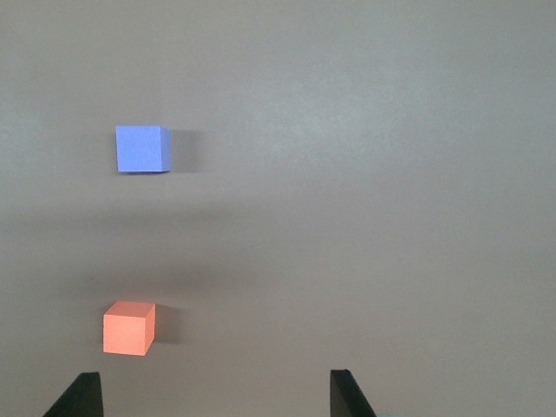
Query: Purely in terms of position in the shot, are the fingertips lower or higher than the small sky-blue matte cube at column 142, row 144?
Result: lower
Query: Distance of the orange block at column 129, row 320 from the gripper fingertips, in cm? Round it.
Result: 43 cm
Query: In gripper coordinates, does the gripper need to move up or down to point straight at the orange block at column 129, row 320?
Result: down
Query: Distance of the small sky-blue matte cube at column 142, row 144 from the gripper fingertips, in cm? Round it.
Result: 41 cm
